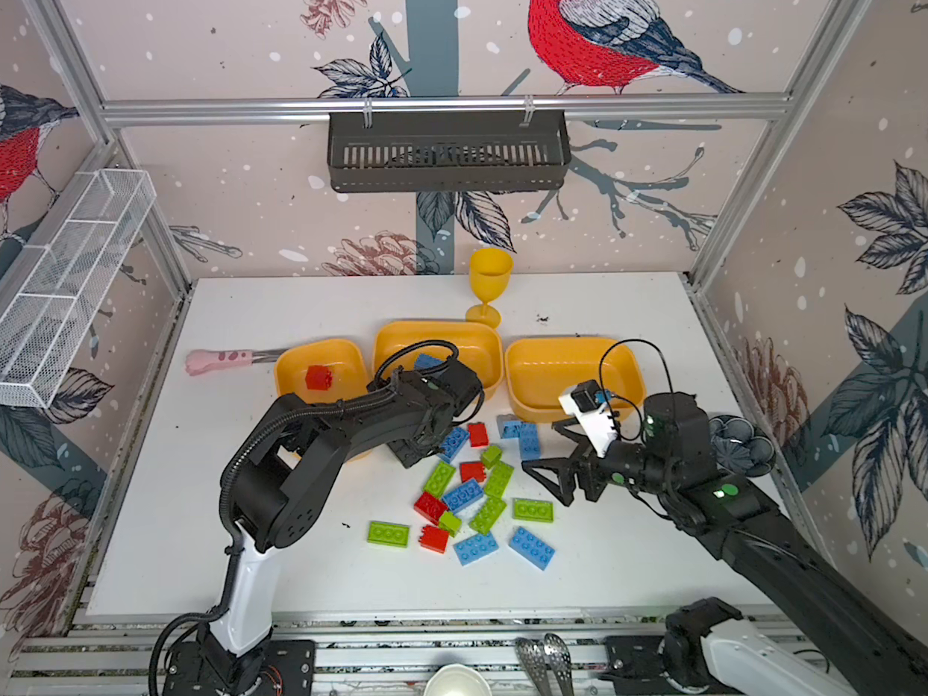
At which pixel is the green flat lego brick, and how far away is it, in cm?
(398, 535), 86.3 cm
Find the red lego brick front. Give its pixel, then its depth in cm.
(436, 538), 86.5 cm
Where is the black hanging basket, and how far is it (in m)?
(430, 151), 1.100 m
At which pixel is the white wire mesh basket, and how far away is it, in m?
(81, 258), 0.850 m
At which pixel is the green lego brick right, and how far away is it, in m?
(533, 510), 0.890 m
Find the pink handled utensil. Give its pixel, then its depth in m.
(198, 360), 1.069 m
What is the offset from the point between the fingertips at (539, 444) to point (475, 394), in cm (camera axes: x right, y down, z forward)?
-8.8, -6.7, 4.1
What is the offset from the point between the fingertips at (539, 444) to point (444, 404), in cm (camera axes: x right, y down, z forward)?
-14.0, -6.7, -5.9
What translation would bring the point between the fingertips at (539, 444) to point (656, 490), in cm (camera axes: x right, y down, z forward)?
11.1, 2.7, -12.9
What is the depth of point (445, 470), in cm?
93.9
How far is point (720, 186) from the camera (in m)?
1.116
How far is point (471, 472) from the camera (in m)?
0.937
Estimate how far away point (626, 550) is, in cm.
86.0
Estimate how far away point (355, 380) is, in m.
1.059
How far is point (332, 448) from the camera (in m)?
0.519
